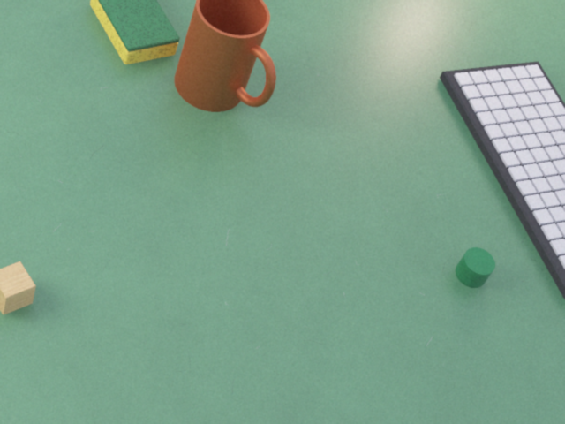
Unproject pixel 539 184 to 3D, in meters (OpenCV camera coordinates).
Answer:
(0.268, -0.029, 1.270)

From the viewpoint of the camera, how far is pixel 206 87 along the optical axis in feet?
3.95

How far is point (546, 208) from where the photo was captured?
1.26m

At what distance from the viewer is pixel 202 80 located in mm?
1200

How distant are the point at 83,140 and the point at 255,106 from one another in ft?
0.57

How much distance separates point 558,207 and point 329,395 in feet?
1.15

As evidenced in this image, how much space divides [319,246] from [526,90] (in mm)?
347

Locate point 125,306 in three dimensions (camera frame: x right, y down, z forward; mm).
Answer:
(-137, 82, 1066)

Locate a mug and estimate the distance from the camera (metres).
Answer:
(223,56), 1.169 metres

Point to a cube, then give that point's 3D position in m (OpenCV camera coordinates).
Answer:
(15, 288), at (-0.222, 0.064, 1.015)

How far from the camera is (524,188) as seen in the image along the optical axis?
49.63 inches

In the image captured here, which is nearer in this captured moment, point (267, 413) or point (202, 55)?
point (267, 413)

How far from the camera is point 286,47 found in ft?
4.32

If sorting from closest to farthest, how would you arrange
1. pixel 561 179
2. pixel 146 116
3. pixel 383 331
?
pixel 383 331, pixel 146 116, pixel 561 179

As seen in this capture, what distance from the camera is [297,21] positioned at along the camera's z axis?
1348 millimetres

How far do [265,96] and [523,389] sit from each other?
1.217 feet

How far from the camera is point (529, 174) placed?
1.27 m

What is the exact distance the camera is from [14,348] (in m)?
1.01

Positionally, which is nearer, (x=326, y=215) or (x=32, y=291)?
(x=32, y=291)
